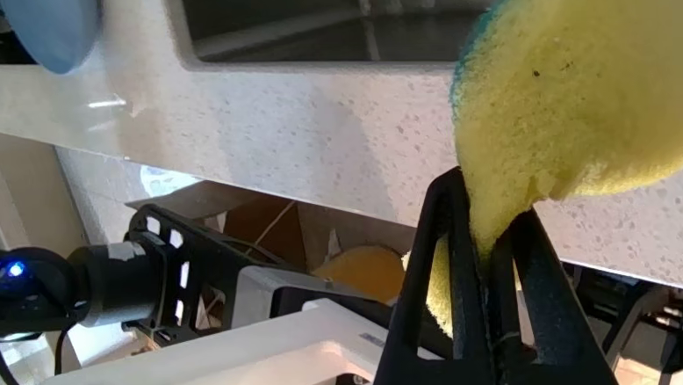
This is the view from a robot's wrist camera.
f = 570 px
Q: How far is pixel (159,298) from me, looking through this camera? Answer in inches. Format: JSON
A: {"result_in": 25.4}
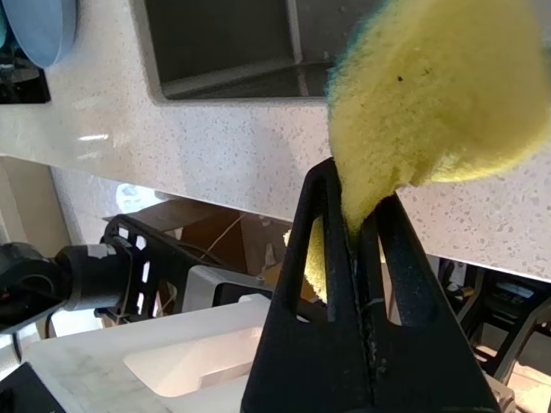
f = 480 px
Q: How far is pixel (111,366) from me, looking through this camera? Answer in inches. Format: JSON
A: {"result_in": 13.3}
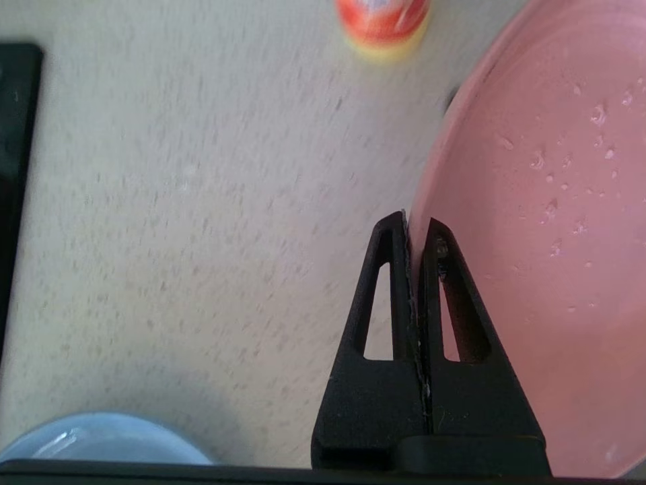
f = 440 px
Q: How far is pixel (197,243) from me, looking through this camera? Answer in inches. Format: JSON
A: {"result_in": 11.8}
